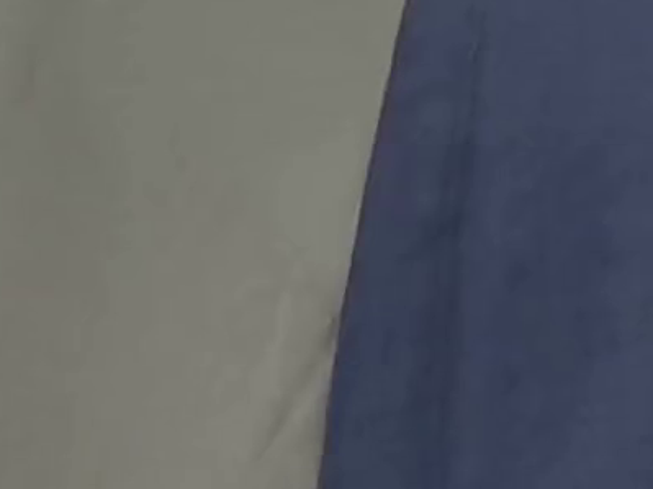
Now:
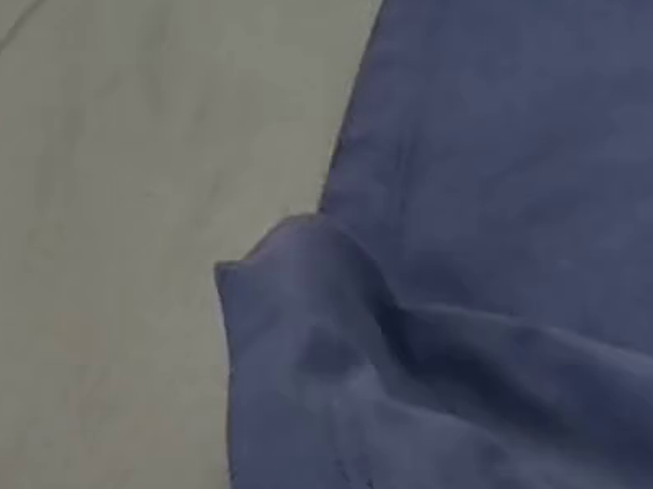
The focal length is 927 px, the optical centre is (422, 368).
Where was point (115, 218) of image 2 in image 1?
out of view
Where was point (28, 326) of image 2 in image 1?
out of view
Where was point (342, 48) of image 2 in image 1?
out of view
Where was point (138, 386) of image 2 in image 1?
out of view
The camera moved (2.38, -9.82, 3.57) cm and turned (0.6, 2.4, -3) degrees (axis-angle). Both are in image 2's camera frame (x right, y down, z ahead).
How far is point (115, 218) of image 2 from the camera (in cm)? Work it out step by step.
Same point in image 1: out of view, so can't triangulate
Depth by eye ≈ 21.2 cm
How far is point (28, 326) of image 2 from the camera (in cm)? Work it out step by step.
Same point in image 1: out of view, so can't triangulate
Depth by eye ≈ 19.3 cm
